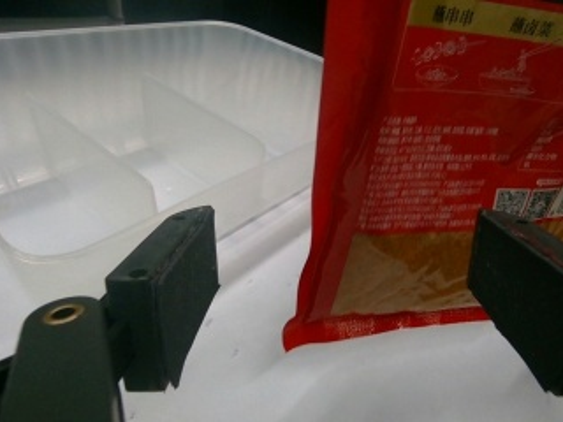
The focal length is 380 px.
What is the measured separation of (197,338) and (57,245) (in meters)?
0.107

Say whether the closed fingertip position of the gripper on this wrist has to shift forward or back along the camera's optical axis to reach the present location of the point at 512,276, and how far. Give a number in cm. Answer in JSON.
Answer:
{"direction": "back", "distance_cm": 3.1}

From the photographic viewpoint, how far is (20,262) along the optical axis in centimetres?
15.7

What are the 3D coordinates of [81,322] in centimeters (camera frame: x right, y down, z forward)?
(-3.2, 1.8, 6.4)

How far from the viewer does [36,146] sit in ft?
0.864

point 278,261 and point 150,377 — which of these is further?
point 278,261

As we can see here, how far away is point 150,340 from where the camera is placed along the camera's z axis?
0.070 metres

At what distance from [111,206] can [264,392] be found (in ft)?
0.441

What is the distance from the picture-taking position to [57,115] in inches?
8.84

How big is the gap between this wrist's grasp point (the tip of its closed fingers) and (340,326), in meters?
0.099

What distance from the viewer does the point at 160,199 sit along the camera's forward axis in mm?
274

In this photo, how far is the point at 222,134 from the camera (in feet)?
0.829

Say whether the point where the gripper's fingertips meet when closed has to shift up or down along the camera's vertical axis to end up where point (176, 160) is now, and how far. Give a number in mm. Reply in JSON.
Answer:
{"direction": "up", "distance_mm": 47}

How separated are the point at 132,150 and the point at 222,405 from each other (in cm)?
21.8

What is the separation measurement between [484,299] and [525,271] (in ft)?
0.061

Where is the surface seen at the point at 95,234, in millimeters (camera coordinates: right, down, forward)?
(-114, 15, 242)

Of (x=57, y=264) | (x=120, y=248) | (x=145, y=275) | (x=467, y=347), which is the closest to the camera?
(x=145, y=275)

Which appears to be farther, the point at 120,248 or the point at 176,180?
the point at 176,180

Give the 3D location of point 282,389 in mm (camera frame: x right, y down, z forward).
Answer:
(1, 84, 180)

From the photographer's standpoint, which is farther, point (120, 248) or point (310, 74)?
point (310, 74)

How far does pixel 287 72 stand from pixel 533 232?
261mm

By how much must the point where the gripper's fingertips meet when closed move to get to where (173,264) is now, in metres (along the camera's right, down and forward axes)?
(-0.038, 0.003, -0.038)

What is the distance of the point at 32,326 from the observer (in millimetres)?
64

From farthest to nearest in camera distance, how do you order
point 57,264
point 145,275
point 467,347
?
point 467,347 > point 57,264 > point 145,275

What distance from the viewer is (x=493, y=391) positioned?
191 mm

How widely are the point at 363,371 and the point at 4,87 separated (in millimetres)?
263

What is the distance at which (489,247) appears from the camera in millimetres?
90
